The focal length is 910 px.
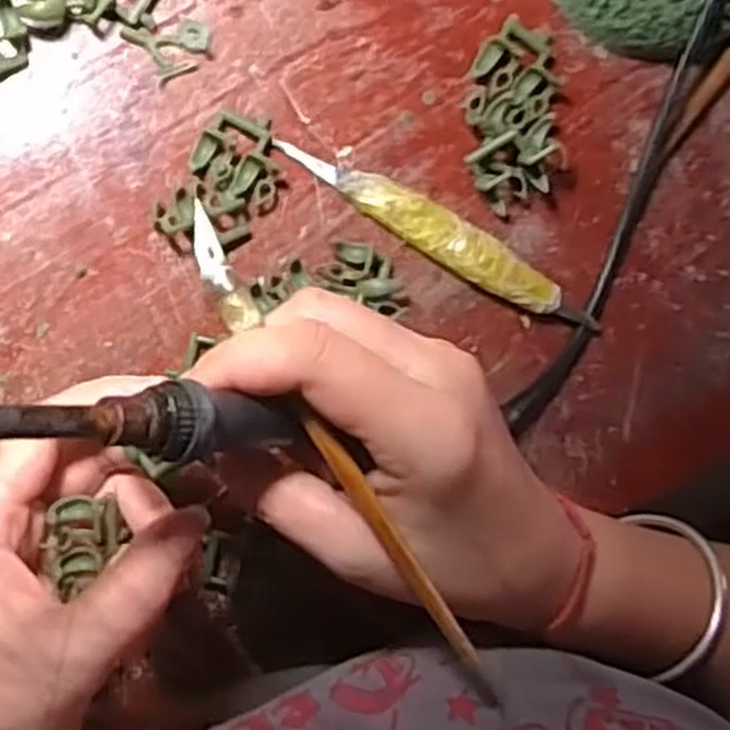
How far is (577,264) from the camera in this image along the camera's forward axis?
1.310 feet

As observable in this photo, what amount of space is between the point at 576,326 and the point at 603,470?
6.4 centimetres

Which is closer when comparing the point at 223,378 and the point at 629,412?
the point at 223,378

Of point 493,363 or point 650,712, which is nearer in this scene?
point 650,712

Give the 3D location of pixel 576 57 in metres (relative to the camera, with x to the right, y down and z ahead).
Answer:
(0.083, -0.126, 0.391)

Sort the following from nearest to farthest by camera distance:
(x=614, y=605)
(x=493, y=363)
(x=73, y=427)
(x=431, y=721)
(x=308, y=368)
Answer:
1. (x=73, y=427)
2. (x=308, y=368)
3. (x=431, y=721)
4. (x=614, y=605)
5. (x=493, y=363)

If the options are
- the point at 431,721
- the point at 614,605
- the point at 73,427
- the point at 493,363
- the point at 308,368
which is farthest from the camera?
the point at 493,363

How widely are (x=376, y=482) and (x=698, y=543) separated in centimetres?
15.9

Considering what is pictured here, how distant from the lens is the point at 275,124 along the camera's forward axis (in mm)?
354

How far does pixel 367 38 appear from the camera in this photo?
364 millimetres

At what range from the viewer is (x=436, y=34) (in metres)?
0.37

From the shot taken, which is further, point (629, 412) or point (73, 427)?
point (629, 412)

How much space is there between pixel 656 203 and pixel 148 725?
0.988 ft

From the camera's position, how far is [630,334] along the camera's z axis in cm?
41.2

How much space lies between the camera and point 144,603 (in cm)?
25.9

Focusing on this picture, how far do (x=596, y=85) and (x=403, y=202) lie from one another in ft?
0.33

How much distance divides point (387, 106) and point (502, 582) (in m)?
0.19

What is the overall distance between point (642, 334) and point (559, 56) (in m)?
0.12

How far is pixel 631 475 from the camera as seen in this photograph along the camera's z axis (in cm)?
41.4

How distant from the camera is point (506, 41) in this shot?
37.2cm

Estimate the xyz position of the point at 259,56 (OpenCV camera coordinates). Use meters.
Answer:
(-0.042, -0.120, 0.350)

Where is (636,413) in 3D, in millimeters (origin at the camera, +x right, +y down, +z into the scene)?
(112, 21, 413)

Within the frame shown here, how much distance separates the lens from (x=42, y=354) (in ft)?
1.10
